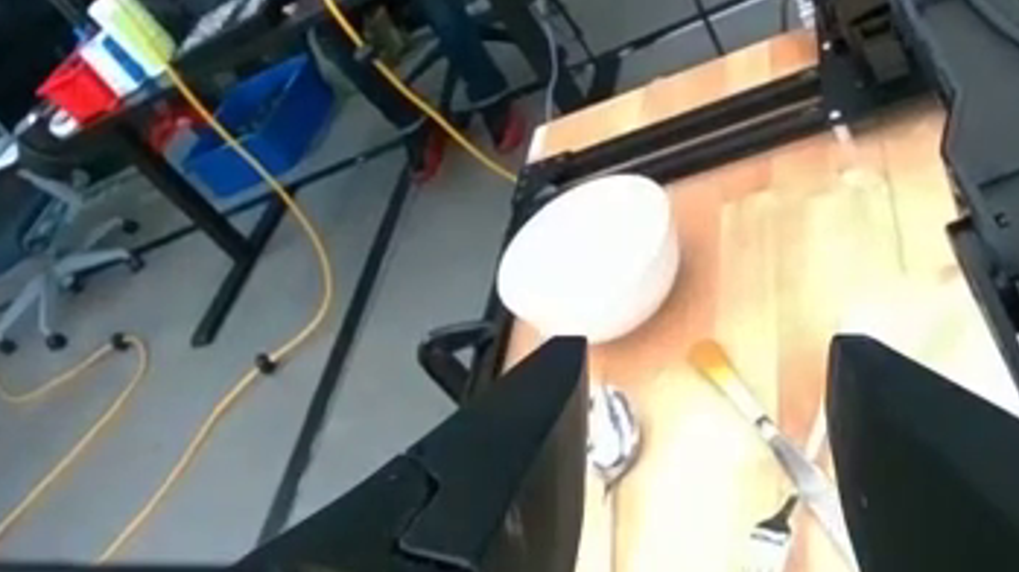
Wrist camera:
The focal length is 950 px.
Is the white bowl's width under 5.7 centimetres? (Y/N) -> N.
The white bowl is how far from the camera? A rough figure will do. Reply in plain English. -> Estimated at 77 centimetres.
